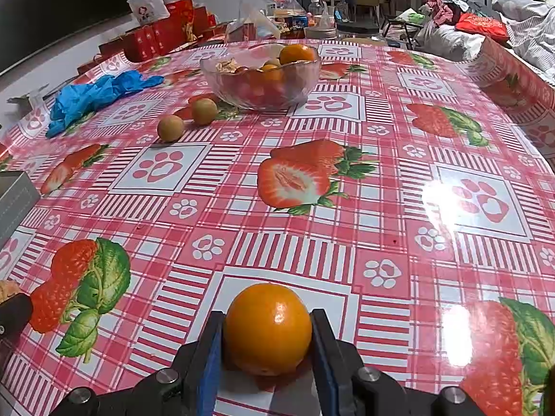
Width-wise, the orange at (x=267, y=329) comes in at 0.033m.
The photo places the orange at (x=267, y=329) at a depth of 0.099m.
